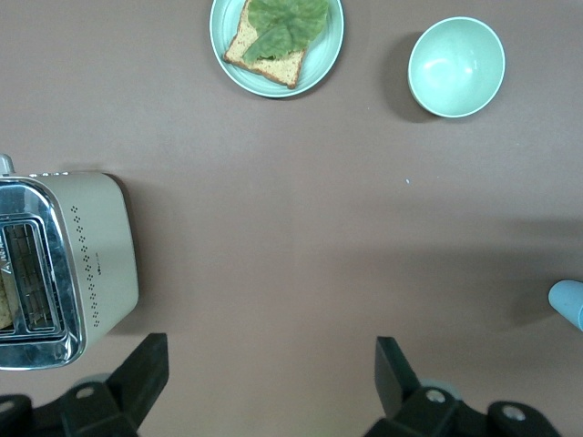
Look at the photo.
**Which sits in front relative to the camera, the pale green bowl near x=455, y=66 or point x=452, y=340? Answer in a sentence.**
The pale green bowl near x=455, y=66 sits closer.

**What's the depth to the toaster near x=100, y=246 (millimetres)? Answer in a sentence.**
Its depth is about 496 mm.

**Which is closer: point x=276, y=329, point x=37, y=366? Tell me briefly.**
Going with point x=37, y=366.

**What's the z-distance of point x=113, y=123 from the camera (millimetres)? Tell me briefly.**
Approximately 573 mm.

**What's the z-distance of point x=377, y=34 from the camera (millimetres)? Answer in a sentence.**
It's 539 mm away.

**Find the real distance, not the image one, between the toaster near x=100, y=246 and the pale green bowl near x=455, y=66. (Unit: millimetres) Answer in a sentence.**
It comes to 588 mm.

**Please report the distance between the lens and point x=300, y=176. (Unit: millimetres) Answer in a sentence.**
It's 582 mm away.

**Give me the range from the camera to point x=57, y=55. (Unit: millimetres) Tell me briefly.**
556 mm from the camera.

